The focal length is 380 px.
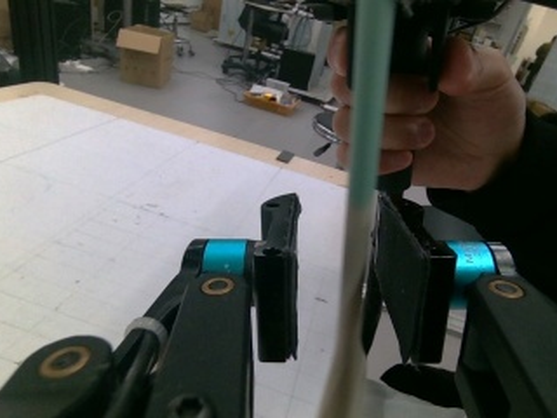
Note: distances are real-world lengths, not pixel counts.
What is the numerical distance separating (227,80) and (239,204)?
10.882 ft

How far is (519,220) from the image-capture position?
0.23m

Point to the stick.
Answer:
[366,175]

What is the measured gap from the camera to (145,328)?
0.07 meters

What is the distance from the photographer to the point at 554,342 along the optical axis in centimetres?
5.3

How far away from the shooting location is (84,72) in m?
2.82

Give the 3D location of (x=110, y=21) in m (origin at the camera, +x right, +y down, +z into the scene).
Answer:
(-1.550, -1.735, 3.576)

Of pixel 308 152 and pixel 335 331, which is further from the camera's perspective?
pixel 308 152

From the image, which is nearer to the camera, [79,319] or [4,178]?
[79,319]

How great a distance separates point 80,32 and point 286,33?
6.147 ft

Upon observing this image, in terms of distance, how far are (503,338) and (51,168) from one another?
0.45 metres

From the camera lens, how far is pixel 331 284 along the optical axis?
1.104 feet

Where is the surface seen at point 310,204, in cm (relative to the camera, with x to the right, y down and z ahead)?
(4.0, -0.5, 46.0)

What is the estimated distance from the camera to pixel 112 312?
0.872ft

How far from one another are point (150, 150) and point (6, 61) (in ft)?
7.22

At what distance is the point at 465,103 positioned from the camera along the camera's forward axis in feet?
0.60

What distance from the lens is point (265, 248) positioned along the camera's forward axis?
82mm

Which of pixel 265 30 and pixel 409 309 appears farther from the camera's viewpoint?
pixel 265 30
